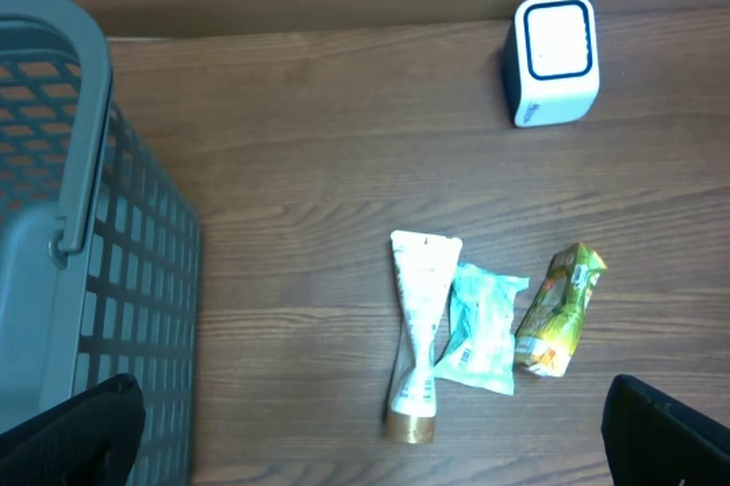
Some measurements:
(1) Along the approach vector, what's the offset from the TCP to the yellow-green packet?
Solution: About 27.5 centimeters.
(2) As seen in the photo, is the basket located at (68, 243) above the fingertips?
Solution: Yes.
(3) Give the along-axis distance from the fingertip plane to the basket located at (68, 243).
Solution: About 12.9 centimeters.
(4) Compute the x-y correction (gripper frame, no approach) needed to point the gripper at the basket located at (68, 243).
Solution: Left: 15.2 centimeters / down: 2.6 centimeters.
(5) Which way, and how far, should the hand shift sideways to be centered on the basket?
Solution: Left: 15.2 centimeters.
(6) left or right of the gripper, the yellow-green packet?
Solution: Right.
